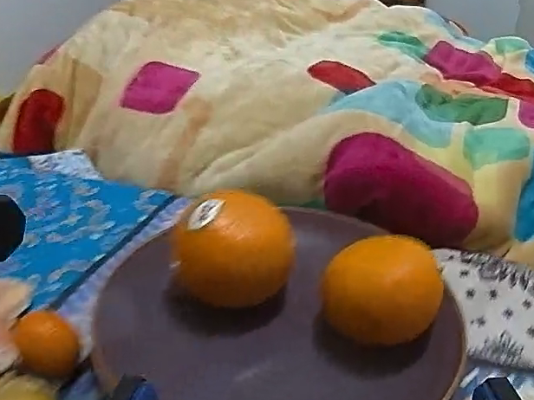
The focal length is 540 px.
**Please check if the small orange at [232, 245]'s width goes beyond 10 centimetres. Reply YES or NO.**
NO

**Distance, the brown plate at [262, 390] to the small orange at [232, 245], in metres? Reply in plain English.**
The distance of the brown plate at [262, 390] from the small orange at [232, 245] is about 0.075 metres.

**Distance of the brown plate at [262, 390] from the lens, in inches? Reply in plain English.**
The estimated depth of the brown plate at [262, 390] from the camera is 10.0 inches.

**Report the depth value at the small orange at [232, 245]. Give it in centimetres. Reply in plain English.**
The estimated depth of the small orange at [232, 245] from the camera is 27.4 centimetres.

